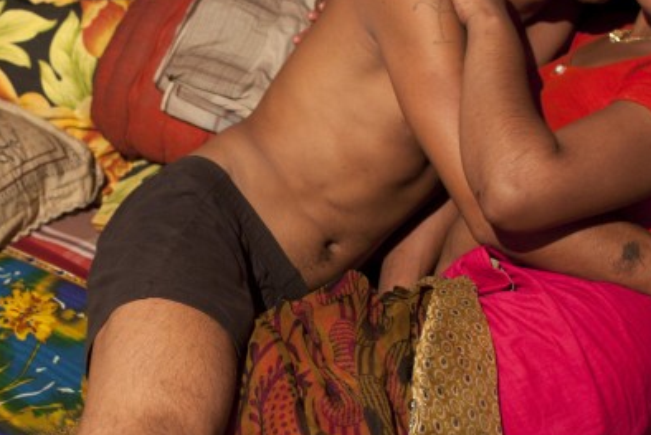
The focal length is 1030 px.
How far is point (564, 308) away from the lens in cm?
156

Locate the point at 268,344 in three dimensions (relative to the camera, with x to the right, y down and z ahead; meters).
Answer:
(-0.09, 0.19, 1.56)

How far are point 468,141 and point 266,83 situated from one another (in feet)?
2.66

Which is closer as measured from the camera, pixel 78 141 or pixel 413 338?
pixel 413 338

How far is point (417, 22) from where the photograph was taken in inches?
63.3

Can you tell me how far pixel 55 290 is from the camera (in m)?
2.12

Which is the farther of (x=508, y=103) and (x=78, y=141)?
(x=78, y=141)

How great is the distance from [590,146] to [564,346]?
0.93ft

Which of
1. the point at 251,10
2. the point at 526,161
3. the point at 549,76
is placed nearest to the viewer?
the point at 526,161

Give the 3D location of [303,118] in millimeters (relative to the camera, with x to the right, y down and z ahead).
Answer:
(-40, -168, 1761)

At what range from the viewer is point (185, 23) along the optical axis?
7.60 feet

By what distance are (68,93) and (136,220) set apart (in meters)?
0.91

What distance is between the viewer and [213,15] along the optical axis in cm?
230

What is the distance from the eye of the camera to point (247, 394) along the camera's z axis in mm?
1505

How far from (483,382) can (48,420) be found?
798mm

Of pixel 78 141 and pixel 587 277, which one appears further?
pixel 78 141

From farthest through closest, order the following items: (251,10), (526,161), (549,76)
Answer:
(251,10)
(549,76)
(526,161)

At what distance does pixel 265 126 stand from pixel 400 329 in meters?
0.47

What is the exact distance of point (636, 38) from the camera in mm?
1736

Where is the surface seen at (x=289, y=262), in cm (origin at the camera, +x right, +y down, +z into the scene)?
(-6, 8, 176)

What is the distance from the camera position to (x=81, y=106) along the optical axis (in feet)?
8.13

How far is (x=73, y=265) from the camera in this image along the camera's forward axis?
7.21ft

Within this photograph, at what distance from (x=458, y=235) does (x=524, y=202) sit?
1.49 ft
